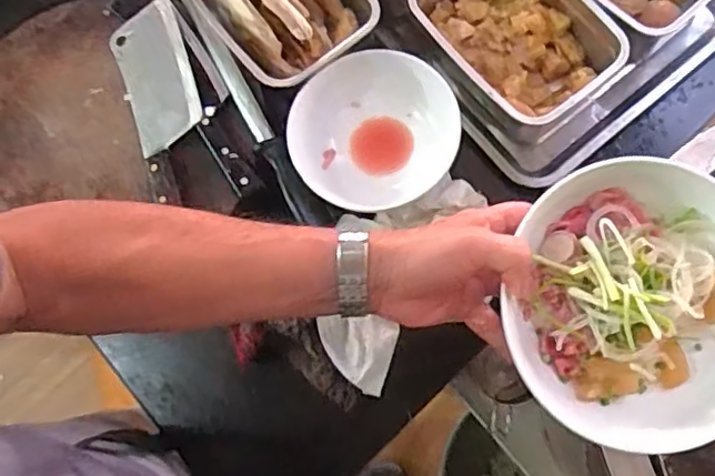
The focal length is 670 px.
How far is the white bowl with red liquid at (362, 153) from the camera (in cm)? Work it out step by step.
Endpoints: (286, 132), (462, 132)
True size ≈ 19.0 cm
Size in the image = 462 − 286 = 176 px
Depth = focal length × true size / size in the image = 670 × 19.0 / 176 = 72.3 cm
